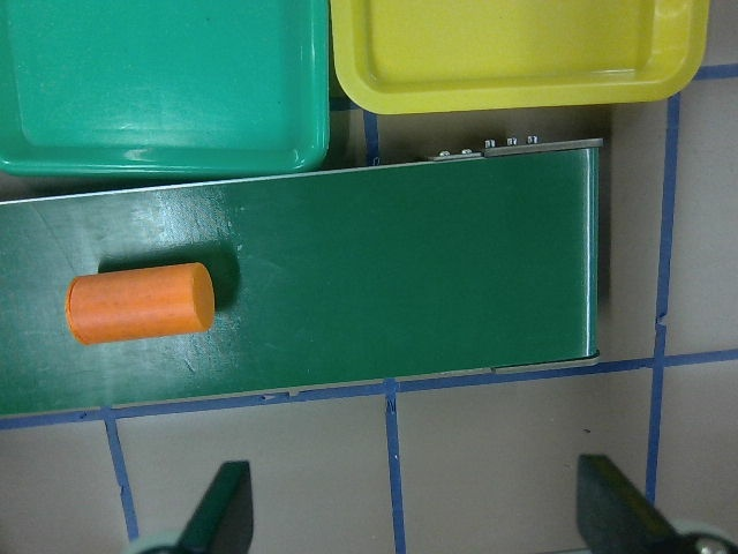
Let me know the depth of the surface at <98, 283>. 0.34 metres
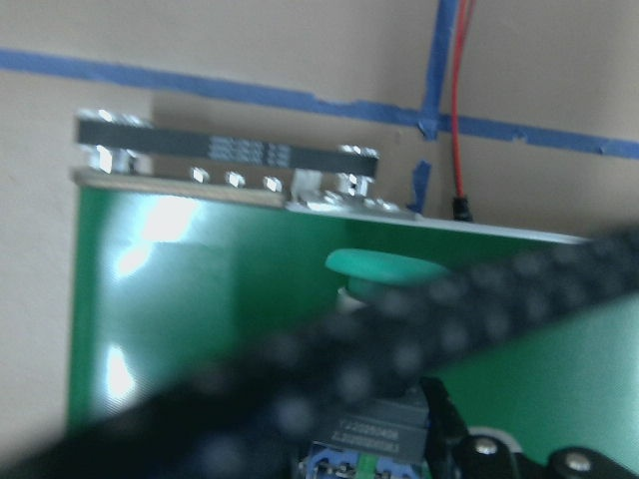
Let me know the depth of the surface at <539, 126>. 0.24 metres
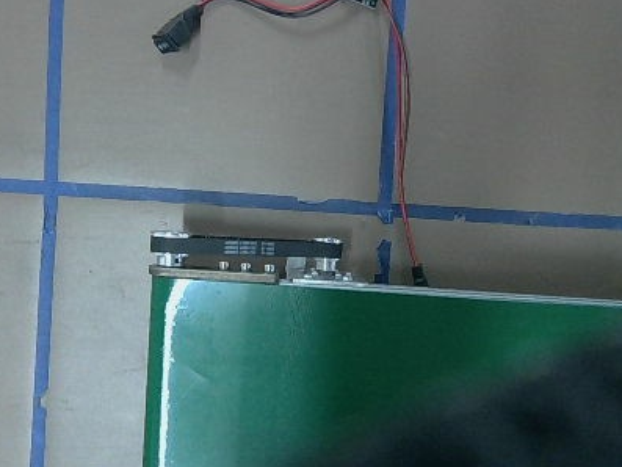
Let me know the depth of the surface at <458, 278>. 0.52 metres
